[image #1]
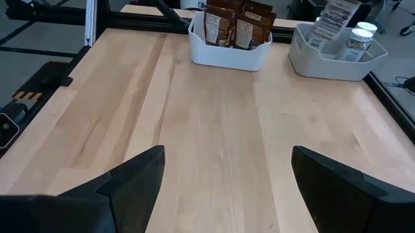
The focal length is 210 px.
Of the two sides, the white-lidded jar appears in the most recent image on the right.
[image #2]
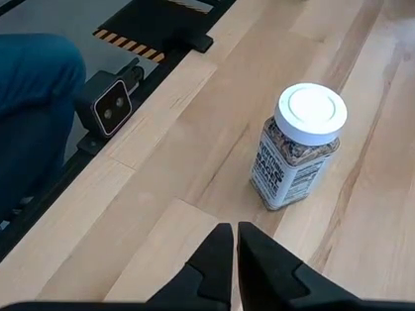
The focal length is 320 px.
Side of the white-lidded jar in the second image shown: right.
